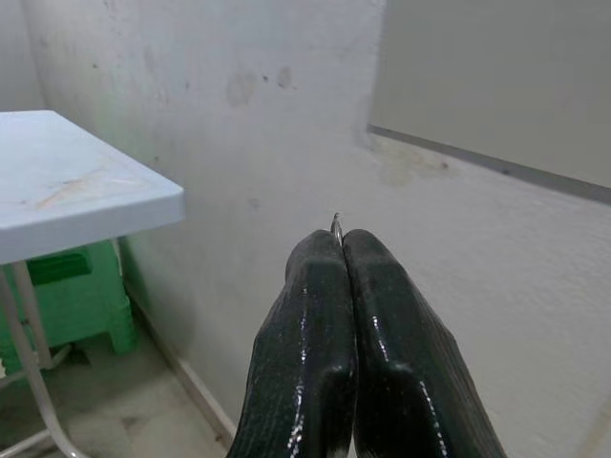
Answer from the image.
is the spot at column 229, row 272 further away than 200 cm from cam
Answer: No
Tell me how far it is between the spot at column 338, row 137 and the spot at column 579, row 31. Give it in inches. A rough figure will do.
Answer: 9
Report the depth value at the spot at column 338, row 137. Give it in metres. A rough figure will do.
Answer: 0.43
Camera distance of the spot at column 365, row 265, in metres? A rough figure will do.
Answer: 0.08
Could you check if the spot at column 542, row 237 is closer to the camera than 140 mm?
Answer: No
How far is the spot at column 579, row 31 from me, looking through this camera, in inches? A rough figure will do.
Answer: 10
